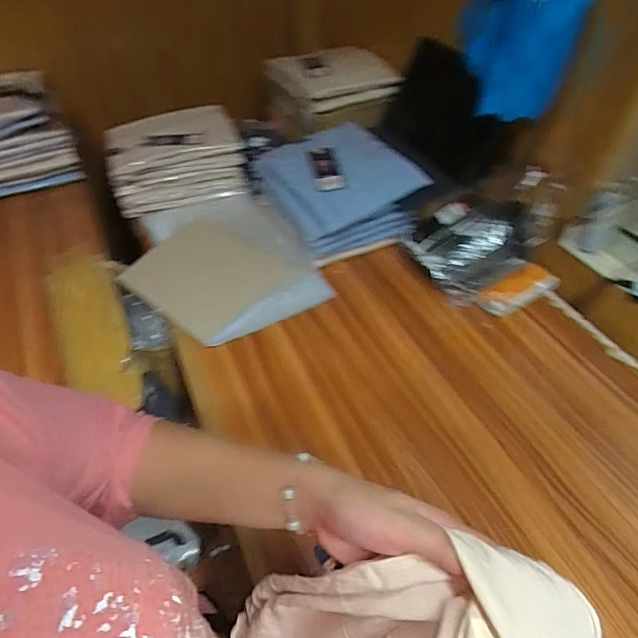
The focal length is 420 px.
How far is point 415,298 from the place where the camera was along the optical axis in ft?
2.297

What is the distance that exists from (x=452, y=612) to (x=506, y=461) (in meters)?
0.379

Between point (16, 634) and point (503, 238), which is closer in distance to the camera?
point (16, 634)

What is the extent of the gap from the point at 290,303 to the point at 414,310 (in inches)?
8.11

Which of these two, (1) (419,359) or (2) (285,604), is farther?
(1) (419,359)

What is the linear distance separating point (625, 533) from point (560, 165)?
1.685 feet

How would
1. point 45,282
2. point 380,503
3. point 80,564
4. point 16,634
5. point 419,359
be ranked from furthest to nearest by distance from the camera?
point 45,282 > point 419,359 > point 380,503 > point 80,564 > point 16,634

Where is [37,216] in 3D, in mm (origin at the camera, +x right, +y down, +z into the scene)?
(-640, -234, 964)

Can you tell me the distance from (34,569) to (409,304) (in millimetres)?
594

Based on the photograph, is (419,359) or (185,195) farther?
(185,195)

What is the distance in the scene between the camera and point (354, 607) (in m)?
0.268

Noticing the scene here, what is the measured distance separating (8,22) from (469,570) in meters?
1.253

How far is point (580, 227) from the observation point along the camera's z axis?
2.180 feet

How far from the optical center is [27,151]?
3.001ft

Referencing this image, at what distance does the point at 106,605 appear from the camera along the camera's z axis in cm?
20.0

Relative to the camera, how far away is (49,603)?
0.600 ft

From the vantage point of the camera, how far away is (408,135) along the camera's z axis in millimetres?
797

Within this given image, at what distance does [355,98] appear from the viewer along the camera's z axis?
89.9cm

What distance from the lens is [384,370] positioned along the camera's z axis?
2.106 ft

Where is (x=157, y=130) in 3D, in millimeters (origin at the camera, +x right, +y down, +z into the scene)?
(-340, -399, 894)

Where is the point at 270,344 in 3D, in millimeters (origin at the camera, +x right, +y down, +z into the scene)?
(-75, 39, 658)

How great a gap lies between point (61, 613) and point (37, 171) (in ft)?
3.338

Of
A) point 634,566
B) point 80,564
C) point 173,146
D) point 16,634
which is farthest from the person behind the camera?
point 173,146
